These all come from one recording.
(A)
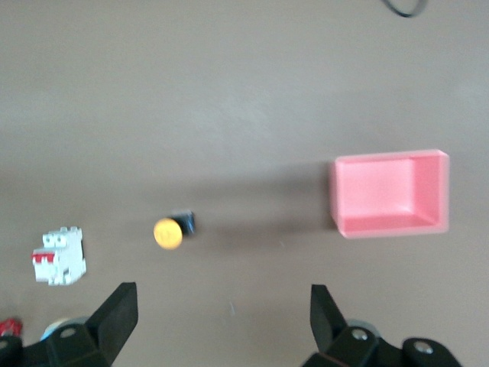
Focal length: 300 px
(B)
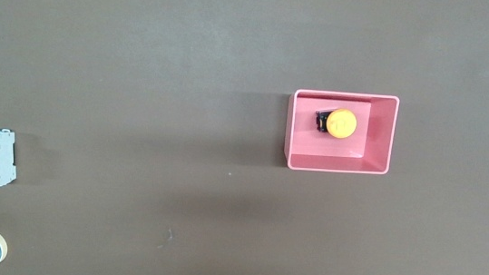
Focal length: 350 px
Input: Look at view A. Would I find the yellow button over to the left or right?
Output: left
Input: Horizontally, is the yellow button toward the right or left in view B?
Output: right
